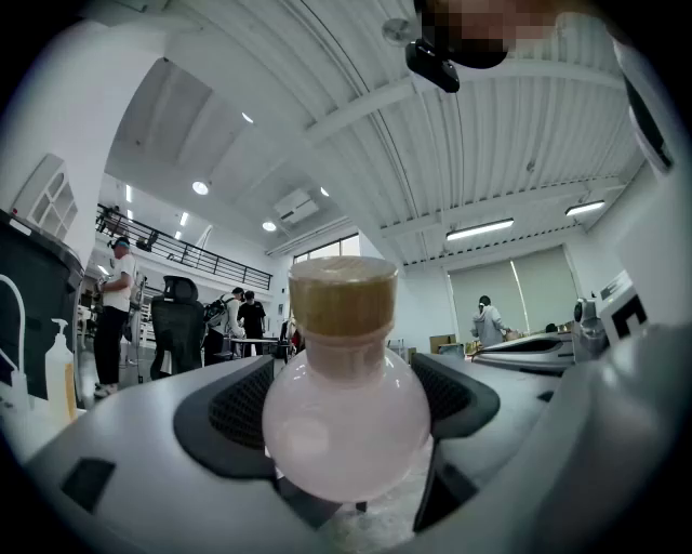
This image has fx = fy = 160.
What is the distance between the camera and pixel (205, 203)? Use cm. Roughly 471.1 cm.
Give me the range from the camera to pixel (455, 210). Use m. Roughly 2.186 m.
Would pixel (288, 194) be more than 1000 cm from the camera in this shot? Nope.
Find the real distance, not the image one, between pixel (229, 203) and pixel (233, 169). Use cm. Roughly 166.9 cm.
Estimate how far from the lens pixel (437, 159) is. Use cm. Roughly 131.0 cm.
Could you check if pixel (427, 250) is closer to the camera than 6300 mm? Yep.
